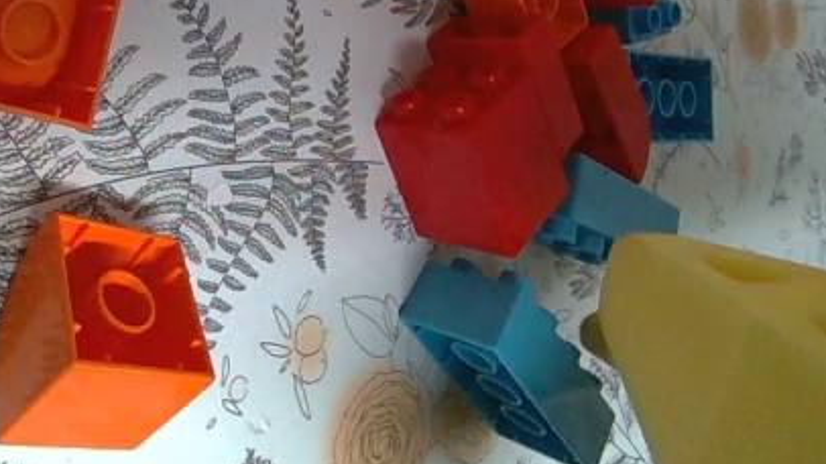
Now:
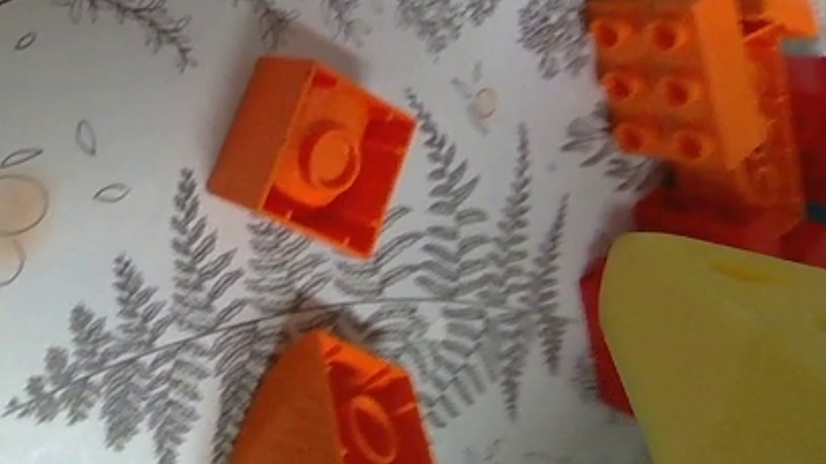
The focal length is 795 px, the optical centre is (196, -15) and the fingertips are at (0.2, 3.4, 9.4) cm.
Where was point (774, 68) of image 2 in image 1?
out of view
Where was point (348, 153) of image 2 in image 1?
[50, 20]
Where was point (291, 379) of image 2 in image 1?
[44, 269]
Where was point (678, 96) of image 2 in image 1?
out of view
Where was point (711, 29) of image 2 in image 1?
out of view
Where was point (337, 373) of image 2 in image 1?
[86, 252]
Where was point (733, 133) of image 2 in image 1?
out of view
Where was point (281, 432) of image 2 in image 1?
[50, 326]
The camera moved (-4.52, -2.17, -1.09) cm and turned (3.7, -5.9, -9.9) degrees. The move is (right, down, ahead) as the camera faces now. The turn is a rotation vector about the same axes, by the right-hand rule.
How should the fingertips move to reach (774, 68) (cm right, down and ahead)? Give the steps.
Same point in image 1: out of view, so can't triangulate
Depth ≈ 23.8 cm
Right of the camera ≈ 17.5 cm
Down from the camera ≈ 2.5 cm
From the fingertips = (right, down, depth) - fingertips = (17.5, 2.5, 23.8) - (0.2, 3.4, 9.4) = (17.3, -0.9, 14.4) cm
Between the fingers? no
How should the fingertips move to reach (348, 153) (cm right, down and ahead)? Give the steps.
Same point in image 1: (50, 20)
Lens distortion: small
Without the rotation = (50, 20) rotated by (-3.7, 5.9, 9.9) degrees = (124, 52)
Parallax in x = 124 - 348 = -224 px
Pixels from centre = 124 - 196 = -72 px
Depth = (focal length × move right - pixels from centre × move ahead) / parallax = (795 × (-4.52) - (-72) × (-1.09)) / (-224) = (-3593.4 - 78.48) / (-224) = -3671.88 / (-224) = 16.4 cm
Right of the camera = (x - centre x) × depth / focal length = (348 - 196) × 16.4 / 795 = 3.1 cm
Down from the camera = (y - centre y) × depth / focal length = (153 - (-15)) × 16.4 / 795 = 3.5 cm
From the fingertips = (right, down, depth) - fingertips = (3.1, 3.5, 16.4) - (0.2, 3.4, 9.4) = (2.9, 0.1, 7.0) cm
Between the fingers? no
